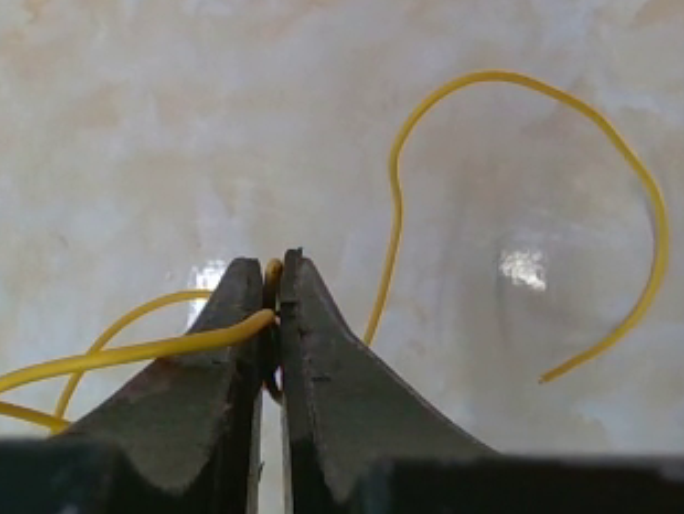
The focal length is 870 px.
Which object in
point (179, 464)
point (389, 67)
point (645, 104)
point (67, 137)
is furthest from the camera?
point (67, 137)

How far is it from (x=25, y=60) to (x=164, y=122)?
62 mm

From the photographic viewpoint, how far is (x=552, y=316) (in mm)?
215

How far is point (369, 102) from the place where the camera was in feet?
0.771

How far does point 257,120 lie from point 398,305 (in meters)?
0.068

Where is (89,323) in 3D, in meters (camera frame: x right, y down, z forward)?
(-0.078, 0.020, 0.267)

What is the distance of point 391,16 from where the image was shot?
9.21 inches

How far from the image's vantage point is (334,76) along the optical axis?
0.785 ft

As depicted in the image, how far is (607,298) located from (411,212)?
0.053 meters

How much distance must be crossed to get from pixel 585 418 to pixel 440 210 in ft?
0.200

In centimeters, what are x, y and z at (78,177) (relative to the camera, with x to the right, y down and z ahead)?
(-8.4, -2.5, 27.1)

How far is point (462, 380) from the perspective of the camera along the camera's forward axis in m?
0.223

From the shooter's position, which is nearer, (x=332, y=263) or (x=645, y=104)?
(x=645, y=104)

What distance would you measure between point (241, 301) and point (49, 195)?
0.583 feet

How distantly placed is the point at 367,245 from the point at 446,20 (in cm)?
6.4

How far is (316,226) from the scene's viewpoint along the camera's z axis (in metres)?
0.239

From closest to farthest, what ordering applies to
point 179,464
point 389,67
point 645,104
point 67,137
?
point 179,464 → point 645,104 → point 389,67 → point 67,137

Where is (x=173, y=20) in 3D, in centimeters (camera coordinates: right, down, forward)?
(-5.2, -7.3, 26.1)

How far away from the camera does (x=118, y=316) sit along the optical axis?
0.263 meters

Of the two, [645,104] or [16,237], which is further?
[16,237]

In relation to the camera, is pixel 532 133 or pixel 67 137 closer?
pixel 532 133

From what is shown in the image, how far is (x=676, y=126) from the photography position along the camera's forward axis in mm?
206

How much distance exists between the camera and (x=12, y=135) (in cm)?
28.3
